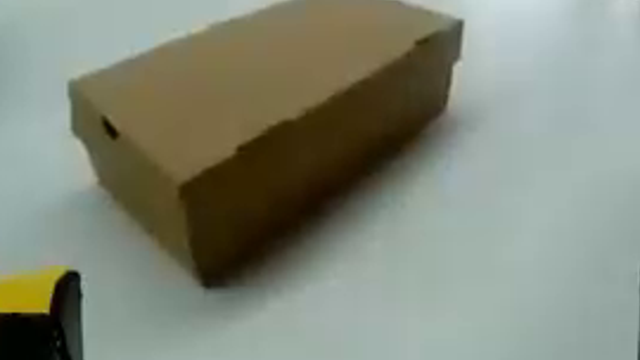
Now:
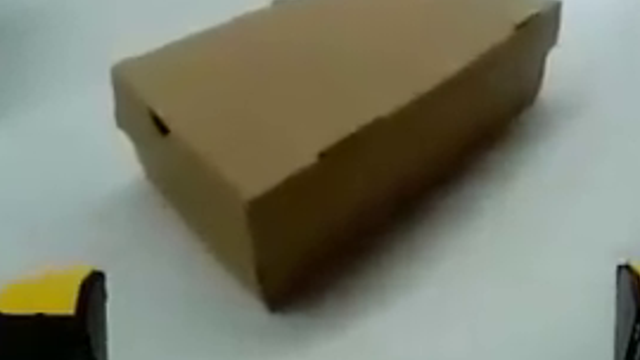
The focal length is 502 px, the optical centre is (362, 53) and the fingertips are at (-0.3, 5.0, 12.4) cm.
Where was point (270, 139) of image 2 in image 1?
[201, 135]
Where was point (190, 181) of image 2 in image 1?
[138, 180]
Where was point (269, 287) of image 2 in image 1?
[202, 265]
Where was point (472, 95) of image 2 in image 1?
[377, 103]
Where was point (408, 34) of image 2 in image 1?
[321, 51]
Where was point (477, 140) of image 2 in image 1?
[383, 145]
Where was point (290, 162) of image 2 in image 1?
[215, 154]
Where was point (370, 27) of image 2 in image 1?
[289, 45]
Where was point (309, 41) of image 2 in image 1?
[238, 56]
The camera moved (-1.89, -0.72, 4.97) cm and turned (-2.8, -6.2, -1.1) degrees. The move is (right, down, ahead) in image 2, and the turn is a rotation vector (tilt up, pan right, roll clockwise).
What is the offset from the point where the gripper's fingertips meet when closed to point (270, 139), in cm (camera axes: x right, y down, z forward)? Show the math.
Same point in image 1: (201, 135)
Lens distortion: too large to triangulate
Depth: about 22.8 cm
Right of the camera: about -4.3 cm
Down from the camera: about 4.0 cm
Offset = (right, down, depth) - fingertips = (-4.3, 4.0, 22.8) - (-0.3, 5.0, 12.4) = (-4.0, -1.0, 10.4) cm
Would closing now pinch that exact spot? no
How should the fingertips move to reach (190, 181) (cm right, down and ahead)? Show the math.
Same point in image 1: (138, 180)
Lens distortion: too large to triangulate
Depth: about 23.8 cm
Right of the camera: about -8.7 cm
Down from the camera: about 6.5 cm
Offset = (right, down, depth) - fingertips = (-8.7, 6.5, 23.8) - (-0.3, 5.0, 12.4) = (-8.4, 1.5, 11.4) cm
Would closing now pinch that exact spot? no
